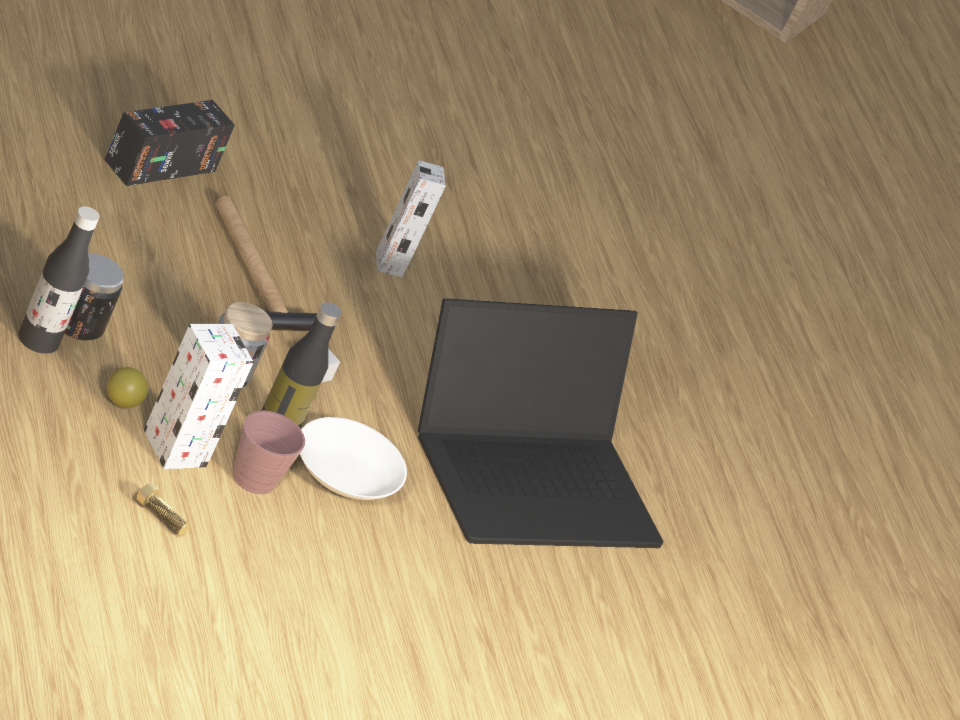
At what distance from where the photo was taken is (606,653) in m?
4.86

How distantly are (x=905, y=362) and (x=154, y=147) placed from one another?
1306 millimetres

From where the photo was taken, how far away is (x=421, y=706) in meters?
4.63

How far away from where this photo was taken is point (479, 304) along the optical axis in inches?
198.36

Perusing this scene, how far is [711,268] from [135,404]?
1.23 meters

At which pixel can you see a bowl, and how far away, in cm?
(352,459), 496.2 cm

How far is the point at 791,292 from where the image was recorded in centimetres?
573.5

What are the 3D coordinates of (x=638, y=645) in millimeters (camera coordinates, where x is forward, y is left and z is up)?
(4894, -221, -398)

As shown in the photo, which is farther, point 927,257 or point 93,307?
point 927,257

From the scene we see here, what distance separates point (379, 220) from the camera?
5.45 metres

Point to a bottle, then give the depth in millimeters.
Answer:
(59, 287), 4816 millimeters

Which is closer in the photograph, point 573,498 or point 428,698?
point 428,698

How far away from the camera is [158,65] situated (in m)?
5.54

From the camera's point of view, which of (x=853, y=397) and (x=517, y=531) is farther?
(x=853, y=397)

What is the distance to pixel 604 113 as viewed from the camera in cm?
593.9

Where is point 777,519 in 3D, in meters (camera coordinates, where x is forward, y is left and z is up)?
(5.244, -0.444, -0.238)

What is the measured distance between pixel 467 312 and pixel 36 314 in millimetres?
621

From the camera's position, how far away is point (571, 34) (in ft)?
20.00

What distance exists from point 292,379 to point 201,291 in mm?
337
